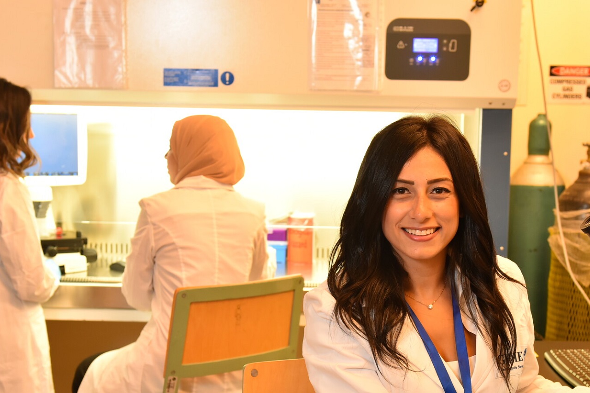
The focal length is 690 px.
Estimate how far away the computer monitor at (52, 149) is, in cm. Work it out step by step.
Edges: (56, 113), (56, 186)
Actual span ≈ 27.0 cm
Span in the image = 186 - 113 = 73 px
Distance from the camera = focal length × actual span / span in the image = 690 × 27.0 / 73 = 255.2 cm
